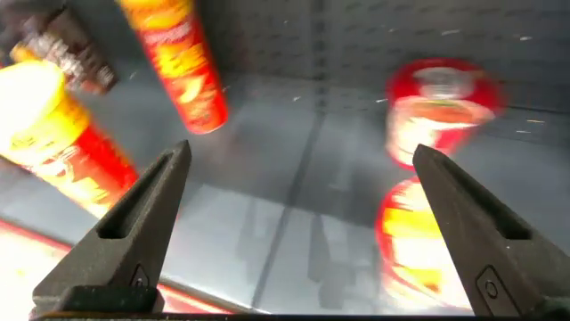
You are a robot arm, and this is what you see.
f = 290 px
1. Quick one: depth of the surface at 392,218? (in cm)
23.9 cm
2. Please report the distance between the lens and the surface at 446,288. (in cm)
20.6 cm
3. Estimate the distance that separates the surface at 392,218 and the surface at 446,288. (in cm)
6.0 cm
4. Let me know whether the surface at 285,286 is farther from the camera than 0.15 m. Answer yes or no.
yes
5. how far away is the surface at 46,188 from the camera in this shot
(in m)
0.451 m
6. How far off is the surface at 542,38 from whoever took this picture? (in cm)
30.2 cm
